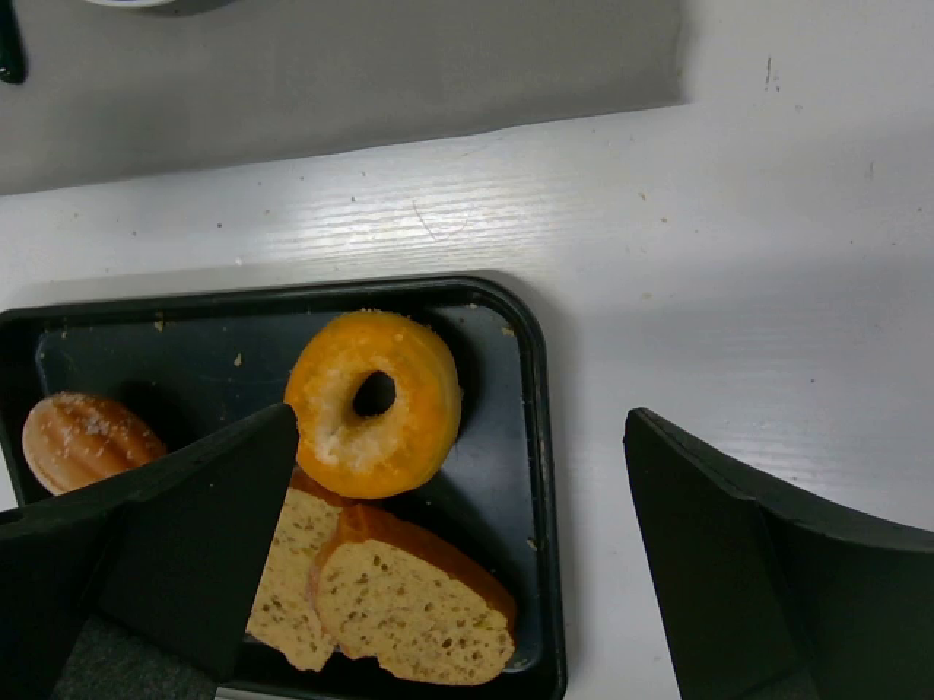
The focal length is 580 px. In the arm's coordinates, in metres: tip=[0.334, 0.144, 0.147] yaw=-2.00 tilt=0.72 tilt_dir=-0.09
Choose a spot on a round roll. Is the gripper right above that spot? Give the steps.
Round roll: at (80, 438)
Spot straight below the gripper: (538, 342)
Gap right in the image ≈ -0.239 m
Gap up in the image ≈ -0.060 m
Image right, in the arm's axes = (cos(yaw), sin(yaw)) = (cos(-2.00), sin(-2.00)) = (-0.416, -0.909)
Image up, in the arm's axes = (-sin(yaw), cos(yaw)) = (0.909, -0.416)
Move = gap right · image right + gap up · image up = -0.239 · (-0.416, -0.909) + (-0.060) · (0.909, -0.416) = (0.045, 0.242) m
New position = tip + move = (0.334, 0.144) + (0.045, 0.242) = (0.379, 0.386) m
Length of the move = √(0.045² + 0.242²) = 0.246 m
Lined up (within 0.02 m)? 0.246 ≥ 0.02, so no
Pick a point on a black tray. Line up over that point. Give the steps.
Black tray: at (537, 480)
Spot straight below the gripper: (538, 342)
Gap right in the image ≈ -0.001 m
Gap up in the image ≈ -0.068 m
Image right, in the arm's axes = (cos(yaw), sin(yaw)) = (cos(-2.00), sin(-2.00)) = (-0.416, -0.909)
Image up, in the arm's axes = (-sin(yaw), cos(yaw)) = (0.909, -0.416)
Move = gap right · image right + gap up · image up = -0.001 · (-0.416, -0.909) + (-0.068) · (0.909, -0.416) = (-0.061, 0.029) m
New position = tip + move = (0.334, 0.144) + (-0.061, 0.029) = (0.273, 0.173) m
Length of the move = √((-0.061)² + 0.029²) = 0.068 m
Already lined up (within 0.02 m)? 0.068 ≥ 0.02, so no
